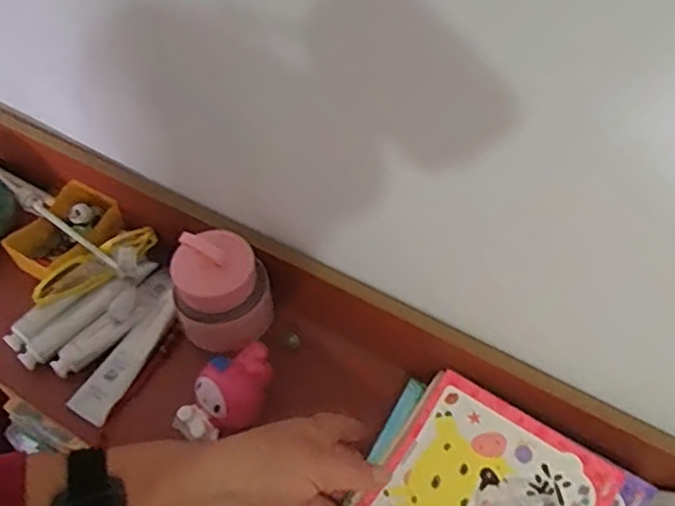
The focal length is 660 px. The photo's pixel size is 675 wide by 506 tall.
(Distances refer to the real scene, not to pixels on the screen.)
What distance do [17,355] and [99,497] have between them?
25.4cm

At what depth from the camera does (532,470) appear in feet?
1.51

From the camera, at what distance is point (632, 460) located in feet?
1.59

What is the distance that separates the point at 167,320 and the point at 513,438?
1.003ft

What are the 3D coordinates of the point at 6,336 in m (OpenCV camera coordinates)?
(-0.290, 0.073, 0.578)

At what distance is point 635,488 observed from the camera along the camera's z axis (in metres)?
0.44

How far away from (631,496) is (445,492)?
4.85 inches

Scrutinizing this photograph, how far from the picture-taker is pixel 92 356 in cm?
57.0

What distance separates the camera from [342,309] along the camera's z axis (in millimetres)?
592

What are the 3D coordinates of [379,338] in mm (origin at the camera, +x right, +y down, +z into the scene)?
(37, 76, 586)

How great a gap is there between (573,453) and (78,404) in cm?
39.1

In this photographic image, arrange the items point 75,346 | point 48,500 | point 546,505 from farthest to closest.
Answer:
point 75,346 > point 546,505 > point 48,500

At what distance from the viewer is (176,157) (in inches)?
30.91

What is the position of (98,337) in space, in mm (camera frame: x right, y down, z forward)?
(-208, 74, 576)

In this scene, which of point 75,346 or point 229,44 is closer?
point 75,346

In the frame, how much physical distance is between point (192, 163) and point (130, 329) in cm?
28.0

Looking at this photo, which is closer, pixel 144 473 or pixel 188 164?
pixel 144 473

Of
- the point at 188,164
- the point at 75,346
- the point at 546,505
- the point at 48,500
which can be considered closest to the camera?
the point at 48,500

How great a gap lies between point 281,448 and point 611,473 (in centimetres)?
22.5

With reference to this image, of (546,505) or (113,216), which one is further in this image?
(113,216)

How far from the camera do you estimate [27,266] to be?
2.006 feet

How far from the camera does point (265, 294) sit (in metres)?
0.54

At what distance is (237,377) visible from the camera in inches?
20.29
